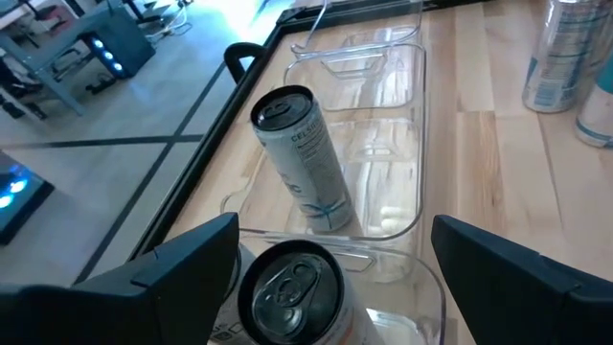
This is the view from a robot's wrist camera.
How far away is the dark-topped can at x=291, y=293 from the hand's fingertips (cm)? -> 6.1
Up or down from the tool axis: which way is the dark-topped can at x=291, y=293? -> down
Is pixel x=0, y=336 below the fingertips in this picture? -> yes
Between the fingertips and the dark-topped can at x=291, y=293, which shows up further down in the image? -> the dark-topped can at x=291, y=293
